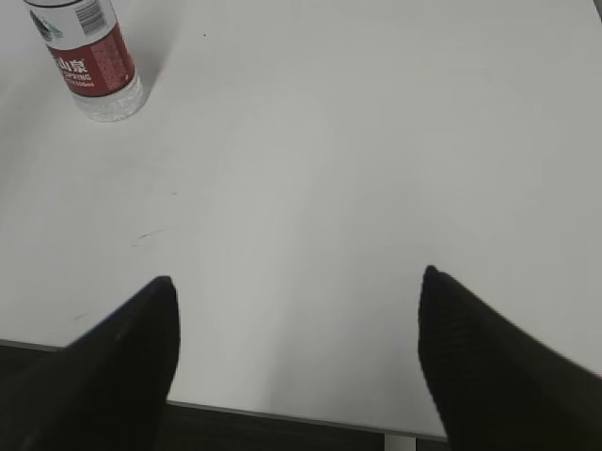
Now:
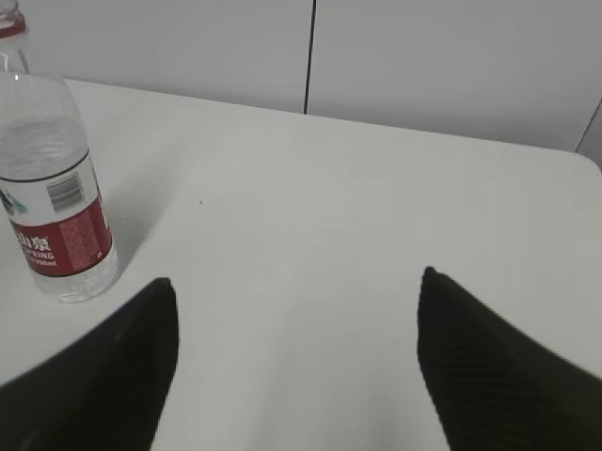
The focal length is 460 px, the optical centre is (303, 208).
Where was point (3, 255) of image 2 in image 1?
[43, 89]
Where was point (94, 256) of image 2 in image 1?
[123, 77]
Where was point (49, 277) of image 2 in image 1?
[88, 98]
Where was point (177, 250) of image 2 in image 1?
[190, 76]
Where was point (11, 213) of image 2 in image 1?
[49, 39]
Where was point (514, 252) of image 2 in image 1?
[490, 58]
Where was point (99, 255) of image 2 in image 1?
[126, 77]
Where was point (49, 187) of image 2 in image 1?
[77, 11]
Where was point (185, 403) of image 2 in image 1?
[215, 186]
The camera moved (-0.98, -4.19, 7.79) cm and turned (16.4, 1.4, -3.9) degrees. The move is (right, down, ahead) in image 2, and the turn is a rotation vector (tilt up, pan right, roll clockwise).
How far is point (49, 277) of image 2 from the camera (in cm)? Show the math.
In image 1: (88, 98)
Lens distortion: small
With the camera's turn undone = (88, 98) rotated by (-16.4, -1.4, 3.9) degrees = (84, 217)
Parallax in y = 217 − 277 = -60 px
Pixels from centre = 217 − 208 = 9 px
Depth = (focal length × move down − pixels from centre × move ahead) ÷ parallax = (460 × (-4.19) − 9 × 7.79) ÷ (-60) = (-1927.4 − 70.11) ÷ (-60) = -1997.51 ÷ (-60) = 33.3 cm
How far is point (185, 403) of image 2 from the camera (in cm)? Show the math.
In image 1: (215, 186)
Lens distortion: small
With the camera's turn undone = (215, 186) rotated by (-16.4, -1.4, 3.9) degrees = (198, 313)
Parallax in y = 313 − 403 = -90 px
Pixels from centre = 313 − 208 = 105 px
Depth = (focal length × move down − pixels from centre × move ahead) ÷ parallax = (460 × (-4.19) − 105 × 7.79) ÷ (-90) = (-1927.4 − 817.95) ÷ (-90) = -2745.35 ÷ (-90) = 30.5 cm
